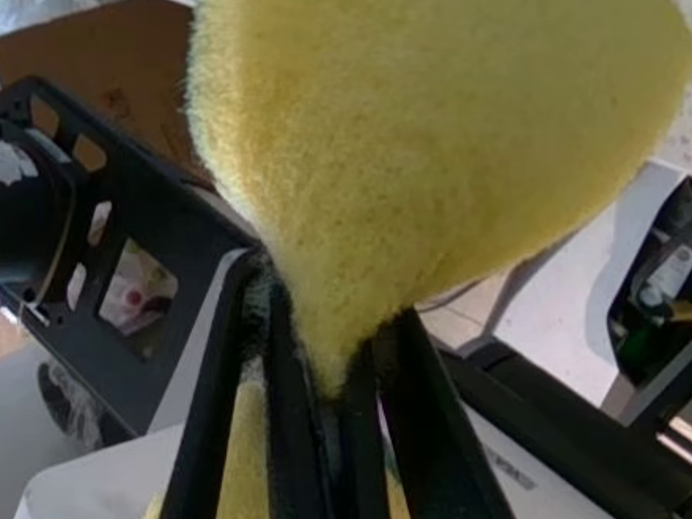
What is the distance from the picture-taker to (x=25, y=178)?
1.930 ft

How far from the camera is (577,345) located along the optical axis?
1.197 meters

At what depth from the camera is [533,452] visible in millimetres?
485

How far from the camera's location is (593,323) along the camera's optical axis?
3.863ft

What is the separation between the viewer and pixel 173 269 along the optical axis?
0.577 metres

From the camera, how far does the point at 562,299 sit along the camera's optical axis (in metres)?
1.199

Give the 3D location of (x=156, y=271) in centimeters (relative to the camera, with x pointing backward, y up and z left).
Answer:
(-59.4, -0.7, 11.3)

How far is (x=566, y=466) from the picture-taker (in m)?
0.484

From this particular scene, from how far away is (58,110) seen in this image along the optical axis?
2.038 ft

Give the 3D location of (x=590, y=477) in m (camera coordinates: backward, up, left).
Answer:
(-0.485, -0.102, -0.112)

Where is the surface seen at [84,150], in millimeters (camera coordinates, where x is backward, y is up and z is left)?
(-614, 67, 162)

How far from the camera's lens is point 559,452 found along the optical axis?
49.4 cm
